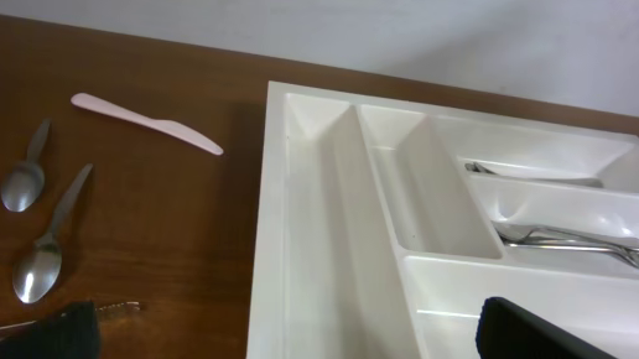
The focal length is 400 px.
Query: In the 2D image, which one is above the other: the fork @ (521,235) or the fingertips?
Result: the fork @ (521,235)
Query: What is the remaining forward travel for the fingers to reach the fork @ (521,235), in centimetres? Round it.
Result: roughly 23 centimetres
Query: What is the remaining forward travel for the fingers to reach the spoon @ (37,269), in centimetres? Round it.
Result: roughly 13 centimetres
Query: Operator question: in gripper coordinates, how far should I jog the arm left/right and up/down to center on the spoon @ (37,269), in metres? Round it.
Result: left: 0.16 metres, down: 0.09 metres
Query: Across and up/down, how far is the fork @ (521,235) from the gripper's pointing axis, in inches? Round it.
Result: right: 8 inches, down: 5 inches
